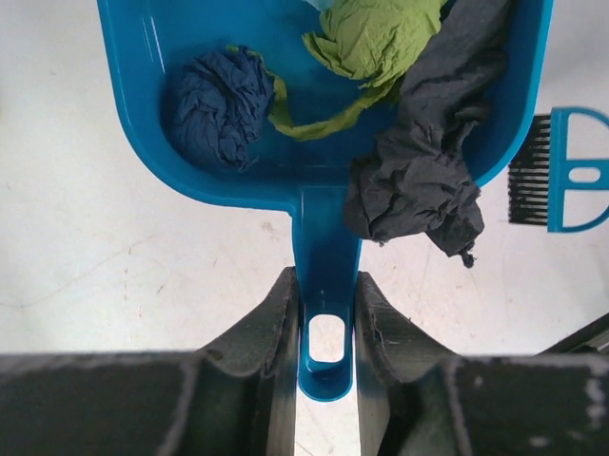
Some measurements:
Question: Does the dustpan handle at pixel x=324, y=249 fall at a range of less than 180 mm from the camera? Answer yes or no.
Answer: Yes.

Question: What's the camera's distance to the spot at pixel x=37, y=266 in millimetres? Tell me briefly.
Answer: Somewhere near 415 mm.

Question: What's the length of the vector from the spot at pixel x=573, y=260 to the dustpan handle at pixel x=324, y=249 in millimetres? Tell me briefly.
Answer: Around 438 mm.

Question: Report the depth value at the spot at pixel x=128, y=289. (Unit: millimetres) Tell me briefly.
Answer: It's about 419 mm away.

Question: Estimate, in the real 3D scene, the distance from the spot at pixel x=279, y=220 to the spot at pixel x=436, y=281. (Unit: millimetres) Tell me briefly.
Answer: That's roughly 181 mm.

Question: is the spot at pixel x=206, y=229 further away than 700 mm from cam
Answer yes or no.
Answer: No.

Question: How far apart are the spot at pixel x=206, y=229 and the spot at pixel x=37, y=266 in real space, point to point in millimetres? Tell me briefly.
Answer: Around 163 mm.

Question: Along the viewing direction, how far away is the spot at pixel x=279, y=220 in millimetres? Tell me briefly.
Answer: The camera is 424 mm from the spot at pixel x=279, y=220.

